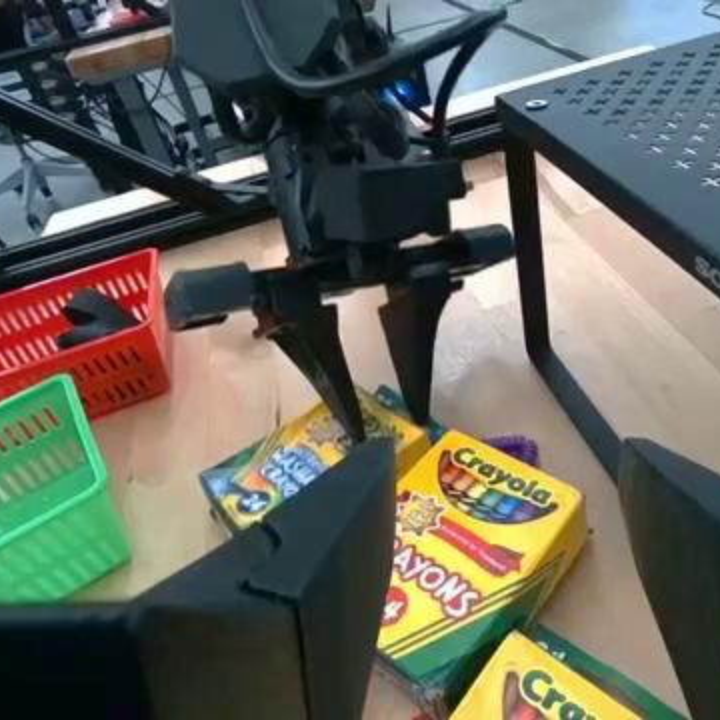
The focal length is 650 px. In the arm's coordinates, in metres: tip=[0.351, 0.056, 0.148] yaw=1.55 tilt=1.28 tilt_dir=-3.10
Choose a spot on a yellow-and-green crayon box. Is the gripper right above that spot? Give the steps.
Yellow-and-green crayon box: pixel (527, 689)
Where the gripper would land: (525, 502)
Error right in the image ≈ -0.014 m
Error up in the image ≈ 0.024 m, after correcting for the viewing angle (in raw pixels, the point is below the landing spot)
Image right, in the arm's axes = (cos(yaw), sin(yaw)) = (cos(1.55), sin(1.55)) = (0.021, 1.000)
Image up, in the arm's axes = (-sin(yaw), cos(yaw)) = (-1.000, 0.021)
Move = error right × image right + error up × image up = -0.014 × (0.021, 1.000) + 0.024 × (-1.000, 0.021) = (-0.024, -0.013) m
Target = tip + move = (0.351, 0.056) + (-0.024, -0.013) = (0.327, 0.043) m
Length of the move = √((-0.024)² + (-0.013)²) = 0.027 m
Lined up (within 0.02 m)? 0.027 ≥ 0.02, so no
